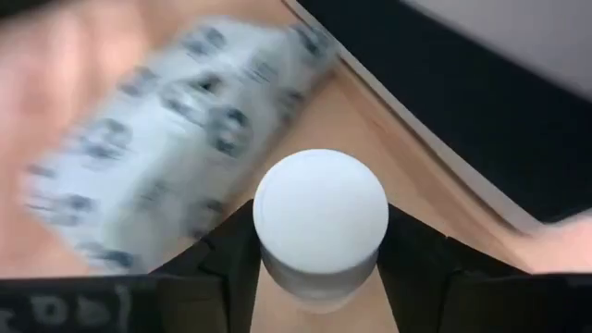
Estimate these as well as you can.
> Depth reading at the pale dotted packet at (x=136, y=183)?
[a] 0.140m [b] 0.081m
[a] 0.140m
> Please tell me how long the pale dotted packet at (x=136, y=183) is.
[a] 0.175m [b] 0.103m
[a] 0.175m
